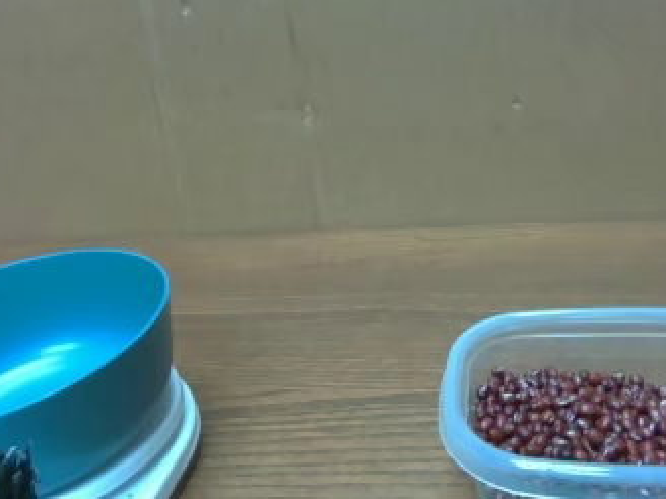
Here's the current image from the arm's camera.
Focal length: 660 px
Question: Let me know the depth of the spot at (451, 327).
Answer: 0.471 m

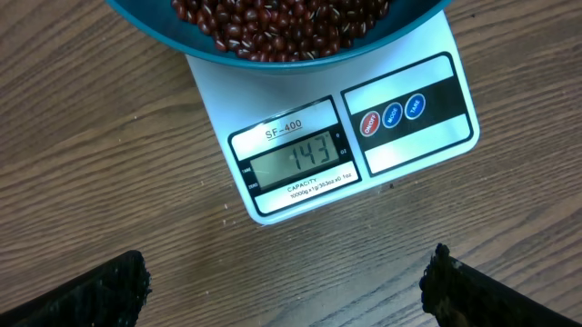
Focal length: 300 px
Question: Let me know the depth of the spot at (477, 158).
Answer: 0.195 m

